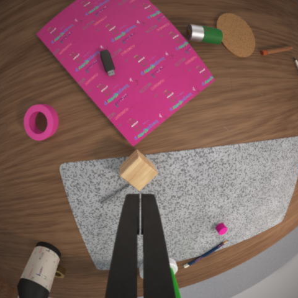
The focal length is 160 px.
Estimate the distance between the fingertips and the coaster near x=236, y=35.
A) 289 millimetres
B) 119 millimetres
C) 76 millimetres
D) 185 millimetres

A) 289 millimetres

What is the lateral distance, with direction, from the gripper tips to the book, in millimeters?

Left: 5 millimetres.

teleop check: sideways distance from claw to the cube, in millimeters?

Left: 4 millimetres.

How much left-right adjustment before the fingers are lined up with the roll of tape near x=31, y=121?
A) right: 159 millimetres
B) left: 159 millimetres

B) left: 159 millimetres

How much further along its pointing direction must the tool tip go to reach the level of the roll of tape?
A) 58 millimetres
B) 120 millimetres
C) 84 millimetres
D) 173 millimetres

B) 120 millimetres

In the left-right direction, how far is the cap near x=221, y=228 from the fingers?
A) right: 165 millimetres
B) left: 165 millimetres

A) right: 165 millimetres

